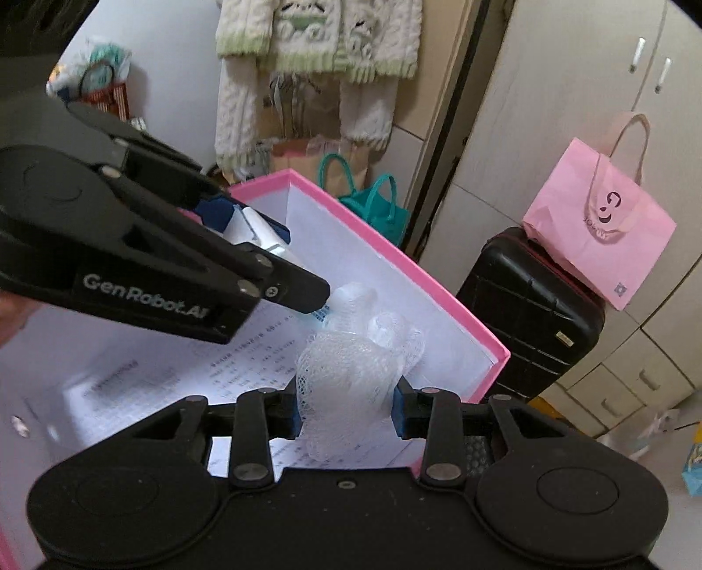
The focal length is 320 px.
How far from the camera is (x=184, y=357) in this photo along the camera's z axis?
23.9 cm

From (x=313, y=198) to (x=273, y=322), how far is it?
0.110 meters

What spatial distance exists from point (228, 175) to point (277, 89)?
1.412 feet

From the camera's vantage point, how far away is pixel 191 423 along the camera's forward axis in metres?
0.074

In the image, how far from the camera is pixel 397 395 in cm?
11.5

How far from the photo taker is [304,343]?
0.267 meters

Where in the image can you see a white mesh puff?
(351, 377)

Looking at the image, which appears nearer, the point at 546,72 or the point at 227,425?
the point at 227,425

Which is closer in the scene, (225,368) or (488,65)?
(225,368)

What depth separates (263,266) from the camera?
10.8 cm

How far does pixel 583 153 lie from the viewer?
0.515 metres

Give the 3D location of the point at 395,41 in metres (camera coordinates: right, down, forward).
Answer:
(0.136, -0.710, 0.661)

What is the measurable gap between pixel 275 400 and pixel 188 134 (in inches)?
57.17

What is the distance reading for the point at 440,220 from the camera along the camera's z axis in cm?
95.9

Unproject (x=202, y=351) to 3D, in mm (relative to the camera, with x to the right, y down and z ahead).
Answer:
(-117, 38, 246)

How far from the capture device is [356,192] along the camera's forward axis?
0.993 m

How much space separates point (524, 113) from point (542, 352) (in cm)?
58.3

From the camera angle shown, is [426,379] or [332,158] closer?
[426,379]
